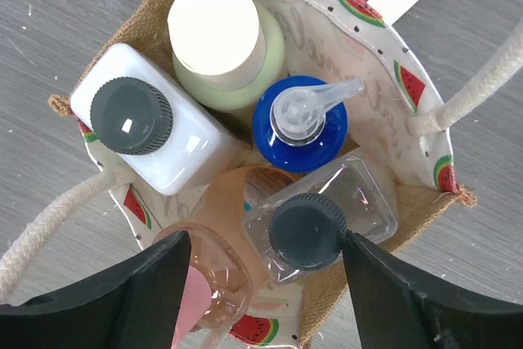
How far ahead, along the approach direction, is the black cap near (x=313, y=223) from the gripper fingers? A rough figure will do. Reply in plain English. 7 millimeters from the fingertips.
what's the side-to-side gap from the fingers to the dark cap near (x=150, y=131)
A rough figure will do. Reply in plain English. Approximately 53 millimeters left.
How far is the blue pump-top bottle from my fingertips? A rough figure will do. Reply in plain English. I'd put it at 60 millimeters.
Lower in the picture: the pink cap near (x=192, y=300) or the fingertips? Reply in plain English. In the picture, the pink cap near (x=192, y=300) appears lower than the fingertips.
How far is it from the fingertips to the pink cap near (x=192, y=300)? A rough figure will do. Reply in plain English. Looks like 44 millimeters.
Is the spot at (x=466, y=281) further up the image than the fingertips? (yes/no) No.
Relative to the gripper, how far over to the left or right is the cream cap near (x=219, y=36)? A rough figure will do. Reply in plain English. 24 millimeters left.
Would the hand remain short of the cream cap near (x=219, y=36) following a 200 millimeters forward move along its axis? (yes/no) no
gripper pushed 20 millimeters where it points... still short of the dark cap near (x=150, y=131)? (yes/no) yes
